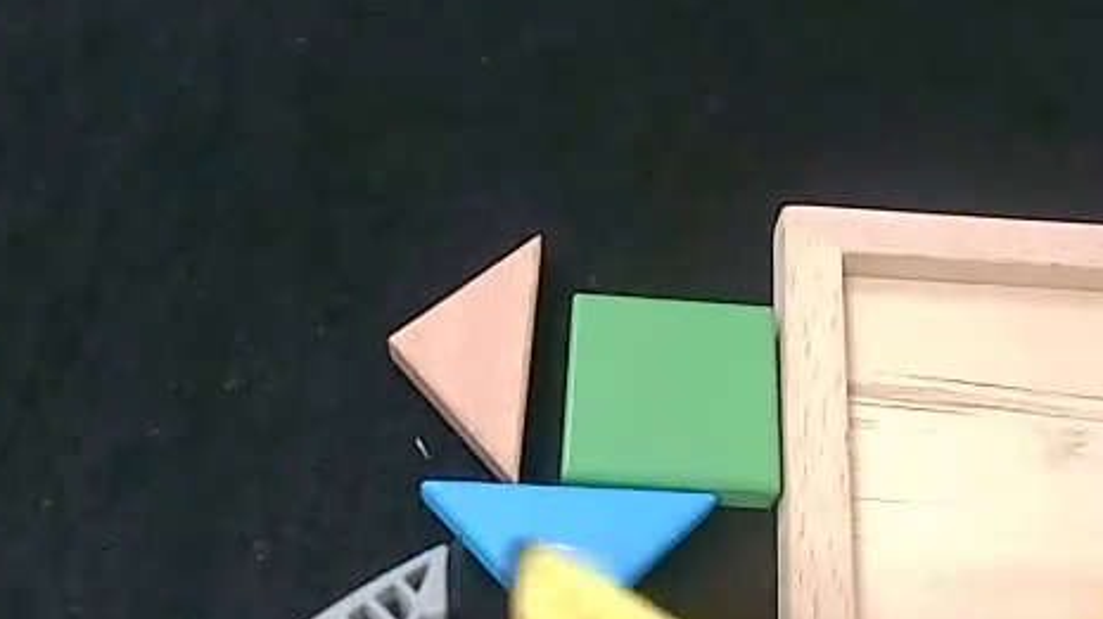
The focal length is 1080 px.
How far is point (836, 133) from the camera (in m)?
0.211
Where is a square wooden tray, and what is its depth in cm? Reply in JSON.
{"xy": [812, 496], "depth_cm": 17.5}
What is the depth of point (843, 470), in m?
0.178
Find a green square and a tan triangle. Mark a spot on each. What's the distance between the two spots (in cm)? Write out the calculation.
Green square: at (667, 401), depth ≈ 18.0 cm
Tan triangle: at (482, 352), depth ≈ 18.6 cm
Gap in the image plane ≈ 3.2 cm
Depth gap = 18.6 - 18.0 = 0.6 cm
Distance = √(gap in the image plane² + depth gap²) = √(3.2² + 0.6²) = 3.3 cm
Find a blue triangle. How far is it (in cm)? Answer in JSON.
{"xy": [572, 525], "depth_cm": 16.9}
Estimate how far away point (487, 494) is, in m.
0.173
